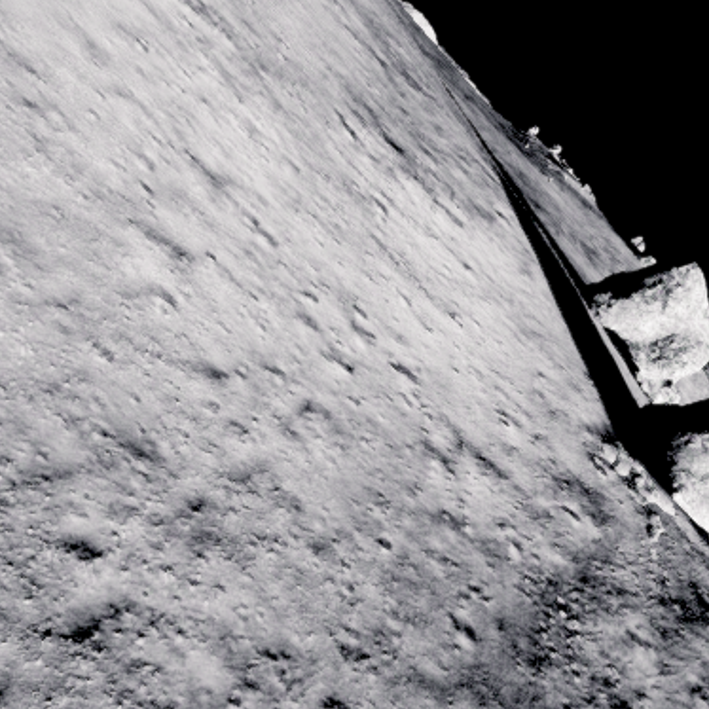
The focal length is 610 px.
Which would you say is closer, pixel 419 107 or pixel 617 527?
pixel 617 527

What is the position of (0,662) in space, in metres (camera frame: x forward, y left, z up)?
(6.85, 4.15, -3.60)

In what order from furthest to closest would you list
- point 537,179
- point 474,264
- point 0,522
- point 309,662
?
point 537,179
point 474,264
point 309,662
point 0,522

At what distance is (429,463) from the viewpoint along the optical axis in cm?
1705

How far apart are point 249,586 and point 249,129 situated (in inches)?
492

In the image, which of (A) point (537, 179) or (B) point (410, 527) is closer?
(B) point (410, 527)

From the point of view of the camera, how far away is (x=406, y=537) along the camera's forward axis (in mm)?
14717

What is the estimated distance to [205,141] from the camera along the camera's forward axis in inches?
598

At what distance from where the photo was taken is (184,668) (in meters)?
8.80

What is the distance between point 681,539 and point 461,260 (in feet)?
49.9

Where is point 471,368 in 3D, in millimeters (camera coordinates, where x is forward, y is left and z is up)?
(21722, -3996, -454)

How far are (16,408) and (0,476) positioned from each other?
104 centimetres

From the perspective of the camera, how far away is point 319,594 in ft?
38.6

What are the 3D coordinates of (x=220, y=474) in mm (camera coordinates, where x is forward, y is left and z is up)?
(11166, 2514, -2222)

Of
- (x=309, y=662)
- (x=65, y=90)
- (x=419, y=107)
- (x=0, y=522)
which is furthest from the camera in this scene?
(x=419, y=107)

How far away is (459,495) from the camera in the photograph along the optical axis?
57.0ft

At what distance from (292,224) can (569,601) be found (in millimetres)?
13597

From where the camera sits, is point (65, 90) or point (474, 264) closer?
point (65, 90)

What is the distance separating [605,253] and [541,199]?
2454 centimetres

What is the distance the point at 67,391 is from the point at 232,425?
355cm

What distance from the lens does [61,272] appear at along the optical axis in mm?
10043

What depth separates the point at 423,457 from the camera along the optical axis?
1697 cm

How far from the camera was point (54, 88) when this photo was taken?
37.8ft
